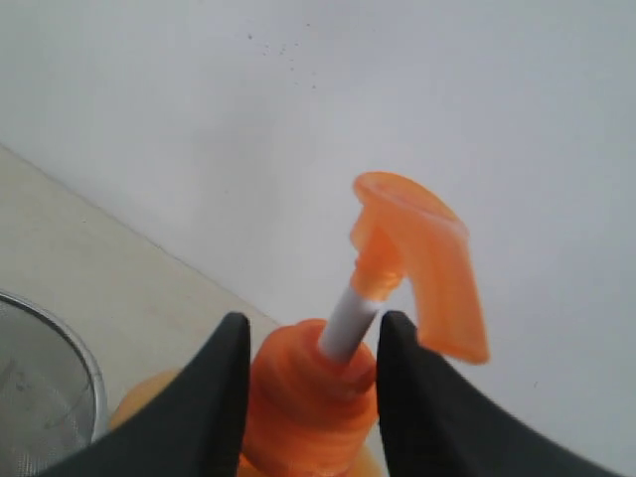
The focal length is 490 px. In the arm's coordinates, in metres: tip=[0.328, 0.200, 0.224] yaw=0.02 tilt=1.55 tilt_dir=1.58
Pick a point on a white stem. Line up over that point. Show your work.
White stem: at (349, 323)
Spot straight below the gripper: (313, 348)
Gap right in the picture ~ 0.005 m
Gap up in the picture ~ 0.000 m
Picture right, in the arm's axes = (cos(yaw), sin(yaw)) = (cos(0.02), sin(0.02)) = (1.000, 0.020)
Picture up, in the arm's axes = (-sin(yaw), cos(yaw)) = (-0.020, 1.000)
Move = gap right * picture right + gap up * picture up = 0.005 * (1.000, 0.020) + 0.000 * (-0.020, 1.000) = (0.005, 0.000) m
Target = tip + move = (0.328, 0.200) + (0.005, 0.000) = (0.333, 0.200) m
Distance to move = sqrt(0.005**2 + 0.000**2) = 0.005 m
Lined up already (within 0.02 m)? 0.005 < 0.02, so yes
